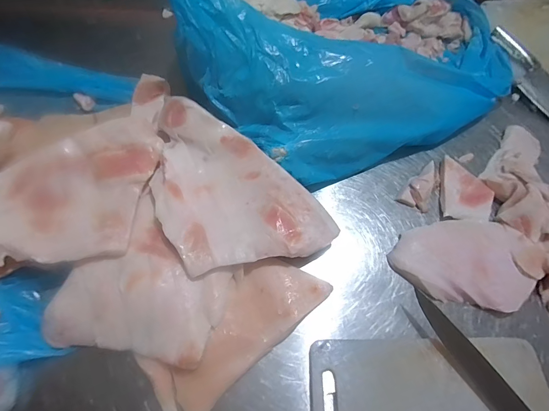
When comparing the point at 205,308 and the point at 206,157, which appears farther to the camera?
the point at 206,157

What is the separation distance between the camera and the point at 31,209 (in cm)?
50.0

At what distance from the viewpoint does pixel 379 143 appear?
620 mm

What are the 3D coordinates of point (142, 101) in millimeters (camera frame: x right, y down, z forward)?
(-257, -203, 639)

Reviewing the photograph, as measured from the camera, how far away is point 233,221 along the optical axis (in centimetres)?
53.3

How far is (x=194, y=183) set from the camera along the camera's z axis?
0.553 metres

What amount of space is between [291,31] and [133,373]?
60.3 centimetres

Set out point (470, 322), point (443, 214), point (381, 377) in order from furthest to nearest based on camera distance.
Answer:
point (443, 214) → point (470, 322) → point (381, 377)

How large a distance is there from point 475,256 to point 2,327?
727mm

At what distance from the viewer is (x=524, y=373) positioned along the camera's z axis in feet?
1.589

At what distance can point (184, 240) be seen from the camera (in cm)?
49.8

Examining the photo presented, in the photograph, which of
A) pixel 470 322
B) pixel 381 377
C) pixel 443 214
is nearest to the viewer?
pixel 381 377

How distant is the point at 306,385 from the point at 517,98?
768 mm

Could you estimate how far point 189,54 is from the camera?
558mm

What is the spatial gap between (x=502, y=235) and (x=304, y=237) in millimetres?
349

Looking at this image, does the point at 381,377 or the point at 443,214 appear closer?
the point at 381,377

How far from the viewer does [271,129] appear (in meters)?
0.576

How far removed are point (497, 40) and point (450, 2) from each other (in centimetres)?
15.3

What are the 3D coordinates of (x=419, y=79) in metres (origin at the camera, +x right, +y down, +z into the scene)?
(0.273, -0.236, 0.617)

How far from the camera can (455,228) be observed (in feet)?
1.883

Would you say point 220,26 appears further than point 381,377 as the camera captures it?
Yes

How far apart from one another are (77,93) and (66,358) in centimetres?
52.0

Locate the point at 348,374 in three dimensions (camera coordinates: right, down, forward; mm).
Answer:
(106, 244, 474)
